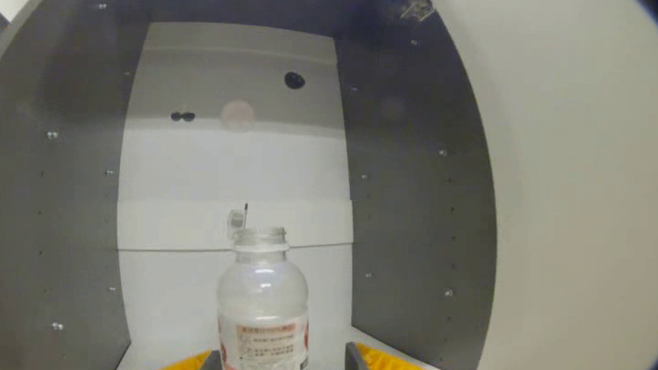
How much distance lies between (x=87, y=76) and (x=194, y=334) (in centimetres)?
40.4

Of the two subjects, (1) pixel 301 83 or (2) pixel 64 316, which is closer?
(2) pixel 64 316

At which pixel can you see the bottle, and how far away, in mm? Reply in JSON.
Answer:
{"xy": [263, 338], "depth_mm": 155}

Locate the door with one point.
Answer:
(595, 184)

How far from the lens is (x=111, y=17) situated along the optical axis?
0.21 metres

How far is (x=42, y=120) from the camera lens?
0.409ft

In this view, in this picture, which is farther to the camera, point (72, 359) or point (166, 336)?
point (166, 336)

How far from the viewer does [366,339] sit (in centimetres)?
38.1

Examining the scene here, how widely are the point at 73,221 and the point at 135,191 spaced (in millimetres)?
163

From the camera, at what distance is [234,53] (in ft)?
1.49

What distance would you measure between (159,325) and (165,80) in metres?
0.44

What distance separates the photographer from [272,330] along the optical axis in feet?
0.52

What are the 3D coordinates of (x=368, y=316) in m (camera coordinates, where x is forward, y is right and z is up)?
(0.401, 0.068, -0.226)

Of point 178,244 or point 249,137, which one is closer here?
point 178,244

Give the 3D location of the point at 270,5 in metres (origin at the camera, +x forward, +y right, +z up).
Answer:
(0.413, -0.085, 0.362)

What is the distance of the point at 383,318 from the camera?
1.208ft

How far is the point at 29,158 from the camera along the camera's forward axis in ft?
0.37

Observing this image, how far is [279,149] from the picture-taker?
1.480ft

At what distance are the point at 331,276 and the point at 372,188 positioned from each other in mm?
172

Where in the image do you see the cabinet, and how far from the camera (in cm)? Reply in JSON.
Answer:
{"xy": [41, 229], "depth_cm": 12.8}
